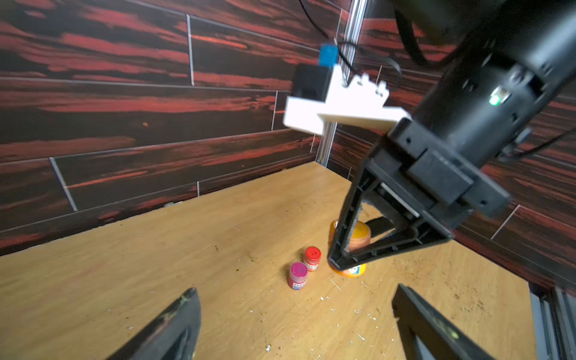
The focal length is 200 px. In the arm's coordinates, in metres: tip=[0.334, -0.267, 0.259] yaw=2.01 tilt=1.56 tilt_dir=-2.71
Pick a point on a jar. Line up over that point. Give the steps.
Jar: at (361, 236)
Spot straight below the gripper: below the image
Gap right in the image: about 0.055 m
Gap up in the image: about 0.061 m
Image right, in the arm's axes = (cos(yaw), sin(yaw)) = (cos(2.01), sin(2.01)) = (-0.425, 0.905)
Image up, in the arm's axes = (-sin(yaw), cos(yaw)) = (-0.905, -0.425)
Move = gap right * image right + gap up * image up = 0.055 * (-0.425, 0.905) + 0.061 * (-0.905, -0.425) = (-0.079, 0.024) m
Goal = tip + move = (0.334, -0.267) + (-0.079, 0.024) = (0.255, -0.243) m
Distance to move = sqrt((-0.079)^2 + 0.024^2) = 0.083 m
Lined up already (within 0.02 m)? 0.083 >= 0.02, so no
